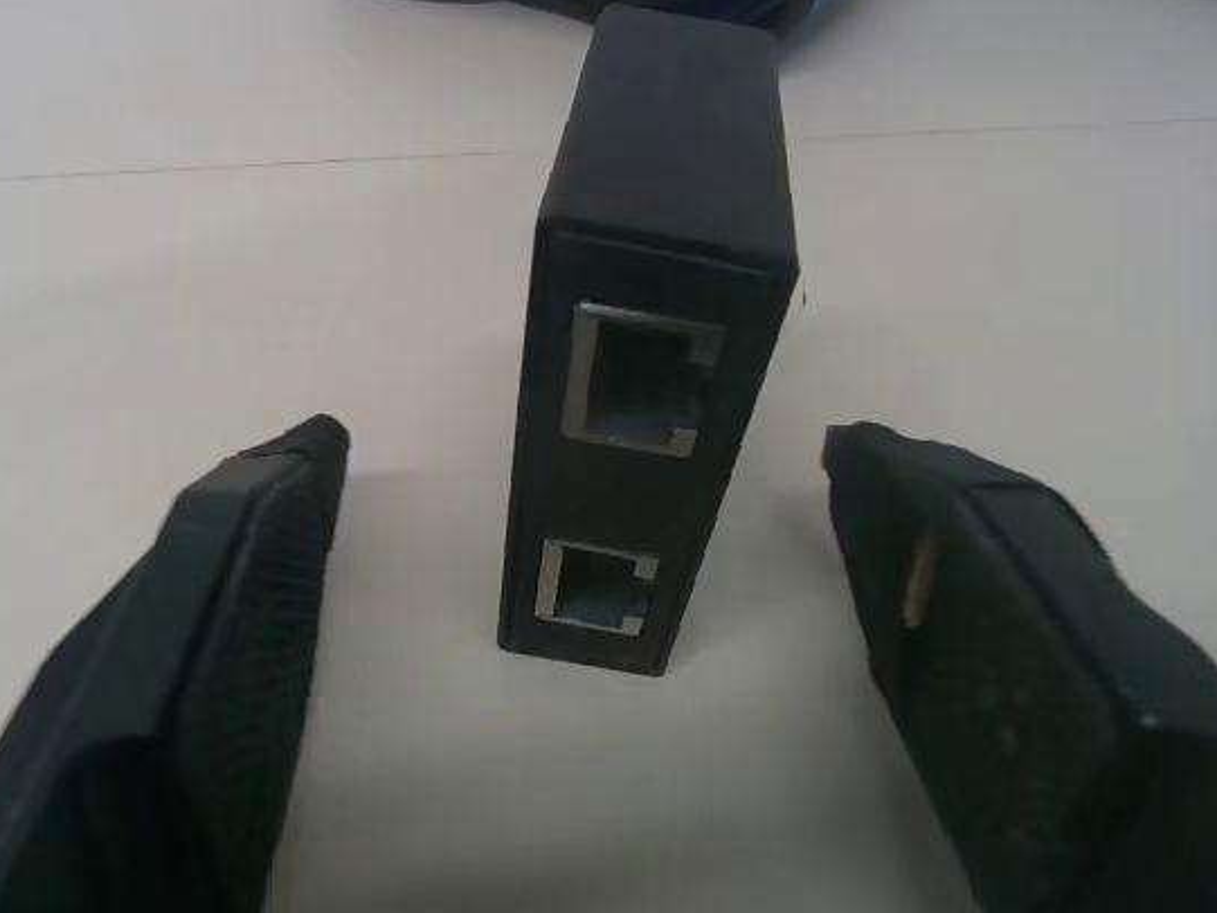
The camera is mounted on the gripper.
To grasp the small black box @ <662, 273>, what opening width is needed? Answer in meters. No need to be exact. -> around 0.02 m
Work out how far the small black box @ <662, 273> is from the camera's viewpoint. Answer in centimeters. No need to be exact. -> around 7 cm
